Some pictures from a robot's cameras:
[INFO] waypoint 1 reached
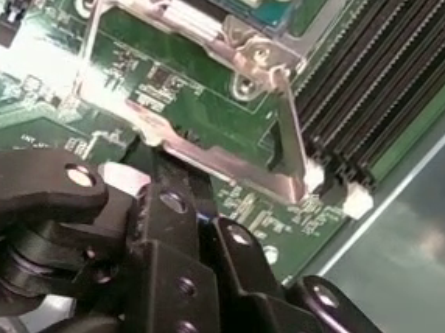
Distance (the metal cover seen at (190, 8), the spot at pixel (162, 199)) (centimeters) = 7.6
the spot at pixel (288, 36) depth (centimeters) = 19.2
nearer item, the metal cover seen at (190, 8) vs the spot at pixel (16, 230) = spot at pixel (16, 230)
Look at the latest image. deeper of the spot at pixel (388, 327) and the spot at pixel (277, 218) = spot at pixel (277, 218)
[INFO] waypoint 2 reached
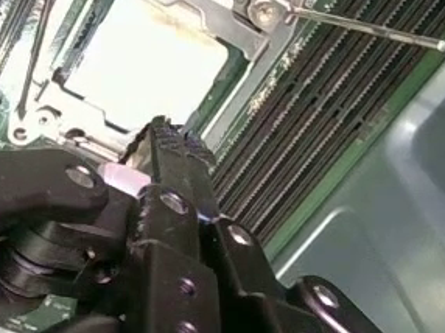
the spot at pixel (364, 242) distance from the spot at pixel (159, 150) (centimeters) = 10.7
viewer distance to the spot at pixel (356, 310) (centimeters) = 12.4
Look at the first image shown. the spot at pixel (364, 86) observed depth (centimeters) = 20.6
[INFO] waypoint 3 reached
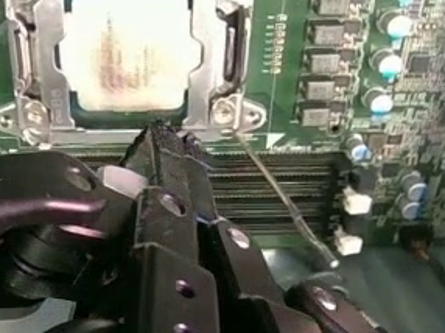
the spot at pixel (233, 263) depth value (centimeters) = 11.5
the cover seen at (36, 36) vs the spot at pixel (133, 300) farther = cover seen at (36, 36)
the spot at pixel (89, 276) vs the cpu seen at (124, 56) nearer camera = spot at pixel (89, 276)
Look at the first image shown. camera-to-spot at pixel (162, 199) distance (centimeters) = 12.7
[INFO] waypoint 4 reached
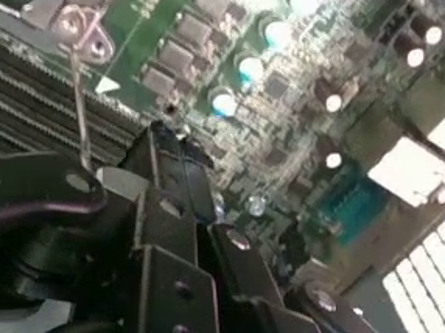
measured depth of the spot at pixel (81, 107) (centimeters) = 21.0
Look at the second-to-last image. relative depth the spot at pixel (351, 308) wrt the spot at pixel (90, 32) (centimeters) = -8.3
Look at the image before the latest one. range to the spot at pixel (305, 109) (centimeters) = 23.4
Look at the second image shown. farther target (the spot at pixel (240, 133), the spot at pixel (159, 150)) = spot at pixel (240, 133)
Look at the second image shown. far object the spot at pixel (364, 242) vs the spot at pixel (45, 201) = spot at pixel (364, 242)
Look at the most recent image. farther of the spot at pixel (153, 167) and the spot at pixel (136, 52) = spot at pixel (136, 52)
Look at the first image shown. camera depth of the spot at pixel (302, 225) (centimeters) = 23.4
